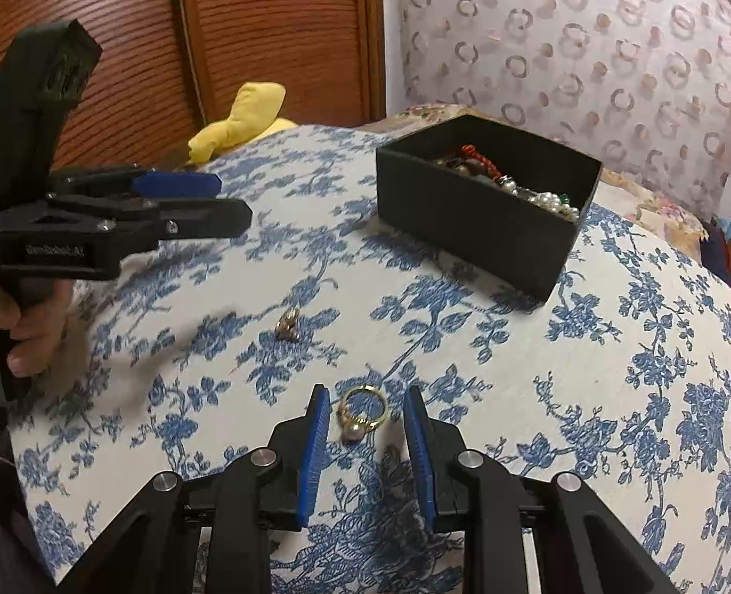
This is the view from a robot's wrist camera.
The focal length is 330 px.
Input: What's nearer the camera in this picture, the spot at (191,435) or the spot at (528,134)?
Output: spot at (191,435)
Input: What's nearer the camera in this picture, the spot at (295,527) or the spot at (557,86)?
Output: spot at (295,527)
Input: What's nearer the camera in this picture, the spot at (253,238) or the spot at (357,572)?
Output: spot at (357,572)
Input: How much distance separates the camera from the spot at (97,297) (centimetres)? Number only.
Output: 20.5
